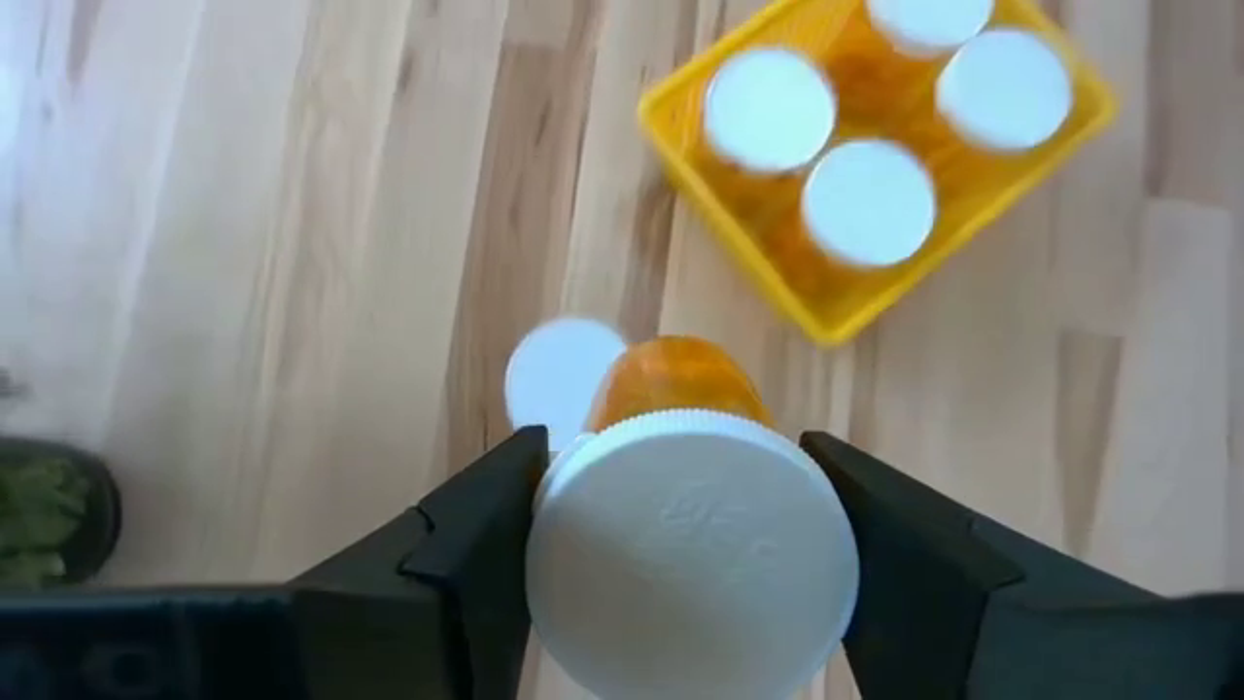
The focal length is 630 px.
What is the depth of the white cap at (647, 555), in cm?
8.0
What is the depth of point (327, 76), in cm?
27.8
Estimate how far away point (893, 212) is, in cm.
21.4
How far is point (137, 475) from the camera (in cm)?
25.3
